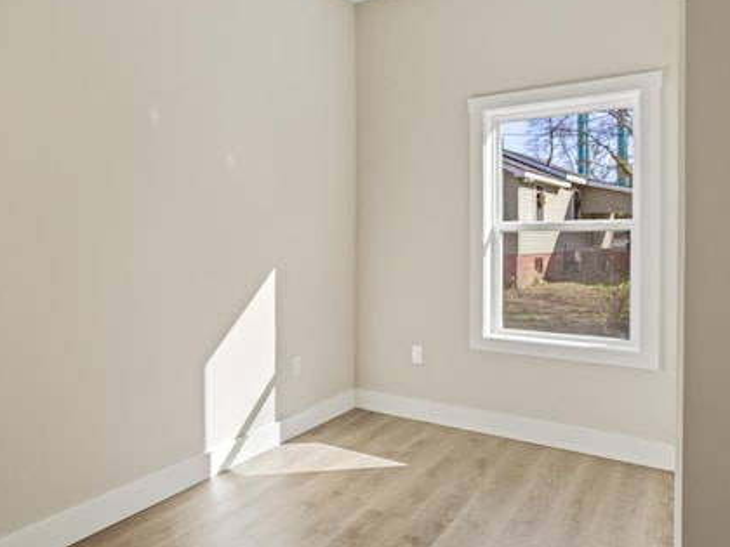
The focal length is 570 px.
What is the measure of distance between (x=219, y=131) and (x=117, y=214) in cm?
79

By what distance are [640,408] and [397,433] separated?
1375mm

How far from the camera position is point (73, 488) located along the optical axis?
225 centimetres

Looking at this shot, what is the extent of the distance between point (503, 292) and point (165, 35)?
2.54 meters

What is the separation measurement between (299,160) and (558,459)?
2.30 meters

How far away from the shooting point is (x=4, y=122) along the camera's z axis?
1.93 metres

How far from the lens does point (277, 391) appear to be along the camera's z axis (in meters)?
3.45

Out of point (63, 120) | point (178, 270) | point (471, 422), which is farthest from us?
point (471, 422)

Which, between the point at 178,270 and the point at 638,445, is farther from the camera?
the point at 638,445

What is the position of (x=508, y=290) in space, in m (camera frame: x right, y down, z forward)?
(0.91, 0.10, 3.80)

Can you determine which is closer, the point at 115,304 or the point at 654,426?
the point at 115,304

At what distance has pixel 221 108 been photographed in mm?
2909

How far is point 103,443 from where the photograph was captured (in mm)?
2372

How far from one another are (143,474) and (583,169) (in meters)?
2.94

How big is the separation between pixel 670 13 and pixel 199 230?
272cm

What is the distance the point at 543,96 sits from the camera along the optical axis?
3469mm

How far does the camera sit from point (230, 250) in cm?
303

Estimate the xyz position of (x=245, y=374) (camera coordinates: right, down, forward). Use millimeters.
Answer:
(-677, 564, 3178)

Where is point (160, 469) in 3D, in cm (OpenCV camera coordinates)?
(-97, 92, 264)

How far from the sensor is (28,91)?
2.00 meters

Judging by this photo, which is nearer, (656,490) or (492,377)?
(656,490)

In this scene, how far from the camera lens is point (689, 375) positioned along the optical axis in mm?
1261

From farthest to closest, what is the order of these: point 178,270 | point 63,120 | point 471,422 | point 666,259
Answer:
point 471,422 > point 666,259 > point 178,270 > point 63,120
